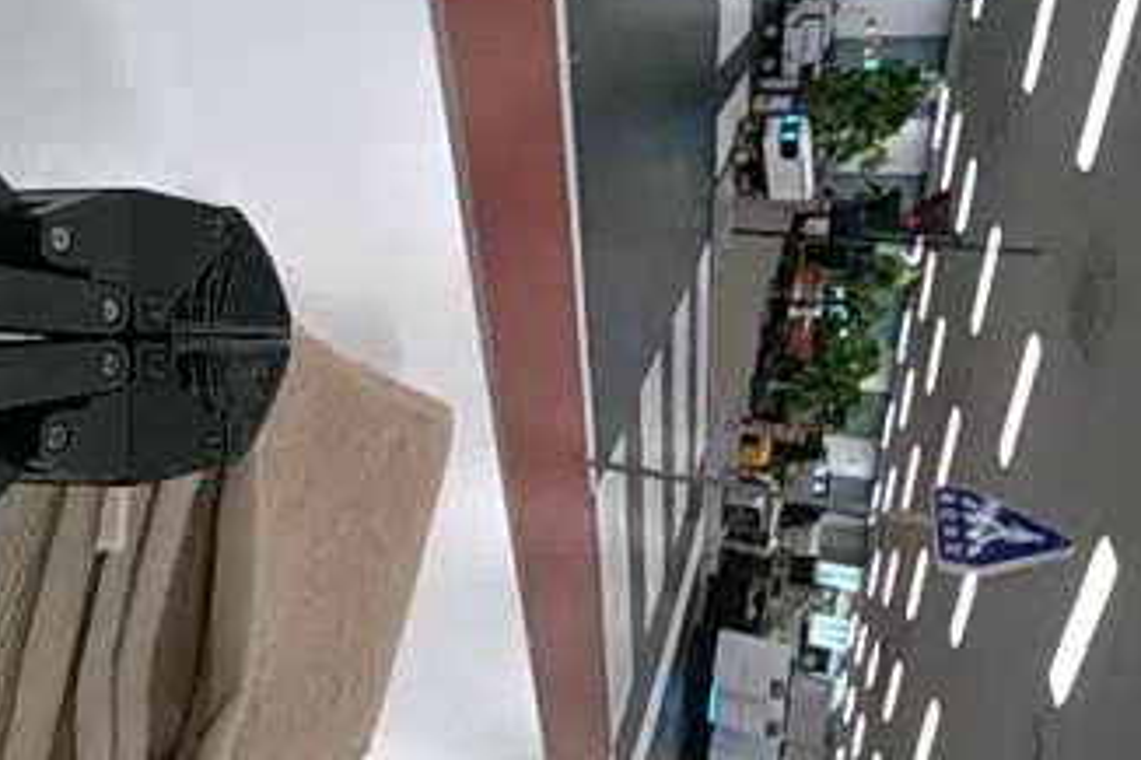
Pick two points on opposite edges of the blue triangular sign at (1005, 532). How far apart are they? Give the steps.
True size ≈ 45.6 cm
Endpoints: (936, 532), (1058, 532)
Apparent size = 1058 - 936 = 122 px
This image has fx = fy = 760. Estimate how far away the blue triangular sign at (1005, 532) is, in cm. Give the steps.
Depth = focal length · true size / apparent size = 760 · 45.6 / 122 = 284.1 cm
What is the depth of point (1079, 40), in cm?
579.7
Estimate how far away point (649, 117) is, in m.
4.253
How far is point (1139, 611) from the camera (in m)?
3.781
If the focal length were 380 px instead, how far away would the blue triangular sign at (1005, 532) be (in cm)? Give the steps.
Depth = focal length · true size / apparent size = 380 · 45.6 / 122 = 142.0 cm
